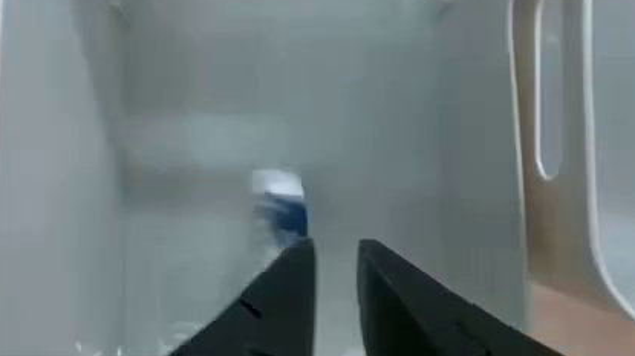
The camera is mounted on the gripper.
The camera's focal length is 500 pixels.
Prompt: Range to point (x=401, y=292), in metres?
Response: 0.079 m

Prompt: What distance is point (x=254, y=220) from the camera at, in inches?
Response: 7.6 in

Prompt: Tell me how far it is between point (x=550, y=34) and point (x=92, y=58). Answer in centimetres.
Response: 14.4 cm

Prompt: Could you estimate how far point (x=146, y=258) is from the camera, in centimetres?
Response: 18.7 cm

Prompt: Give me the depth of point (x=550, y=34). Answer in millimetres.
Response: 146 mm

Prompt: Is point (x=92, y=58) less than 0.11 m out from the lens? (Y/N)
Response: N

